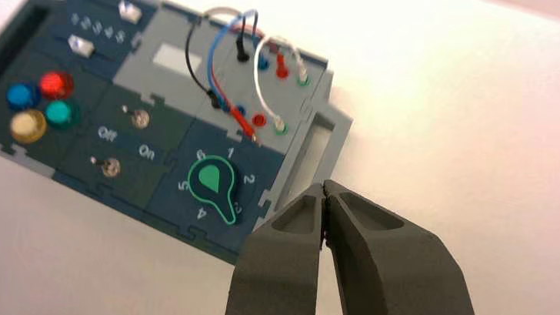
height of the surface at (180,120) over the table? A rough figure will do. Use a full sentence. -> The surface at (180,120) is 0.08 meters above the table.
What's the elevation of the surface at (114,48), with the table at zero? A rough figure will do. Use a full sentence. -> The surface at (114,48) is 0.08 meters above the table.
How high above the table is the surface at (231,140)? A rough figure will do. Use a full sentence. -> Measured up from the table, the surface at (231,140) is at 0.08 meters.
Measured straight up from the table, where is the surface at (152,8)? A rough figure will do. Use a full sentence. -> The surface at (152,8) is 0.08 meters above the table.
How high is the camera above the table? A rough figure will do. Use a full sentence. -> The lens's height over the table is 0.39 meters.
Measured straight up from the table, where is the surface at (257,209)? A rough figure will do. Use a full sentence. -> The surface at (257,209) is 0.08 meters above the table.
